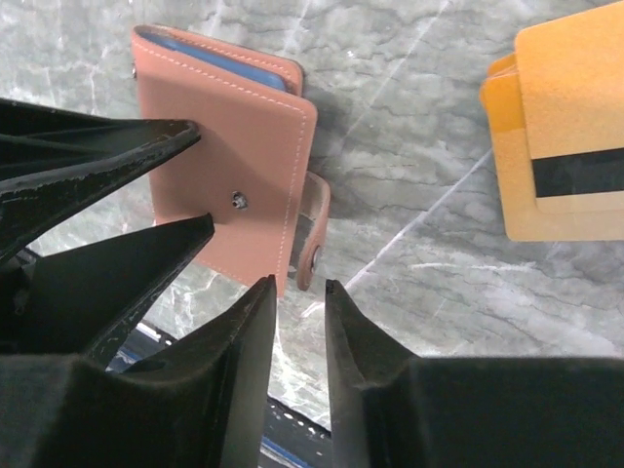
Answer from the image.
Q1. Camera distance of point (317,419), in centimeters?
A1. I'd say 28.8 cm.

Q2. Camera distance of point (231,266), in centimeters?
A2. I'd say 20.6 cm.

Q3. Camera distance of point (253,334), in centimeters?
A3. I'd say 9.3 cm.

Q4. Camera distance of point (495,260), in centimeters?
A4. I'd say 15.2 cm.

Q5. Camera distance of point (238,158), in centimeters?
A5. I'd say 16.4 cm.

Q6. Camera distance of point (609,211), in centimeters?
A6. I'd say 11.9 cm.

